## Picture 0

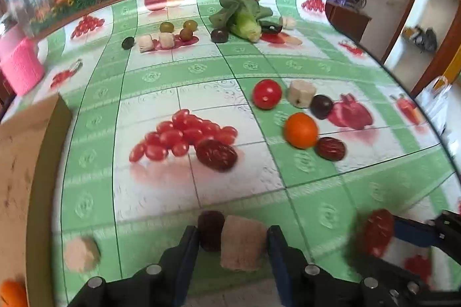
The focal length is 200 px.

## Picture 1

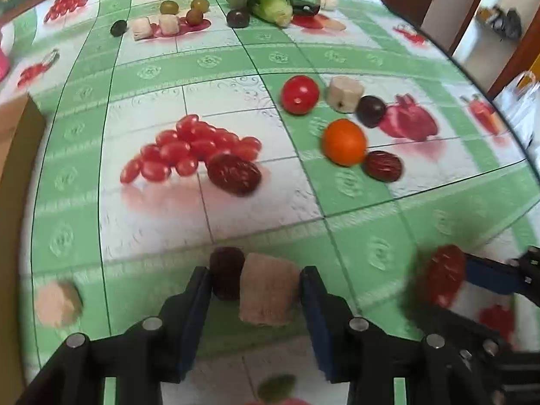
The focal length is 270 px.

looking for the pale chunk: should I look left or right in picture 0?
left

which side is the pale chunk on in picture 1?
left

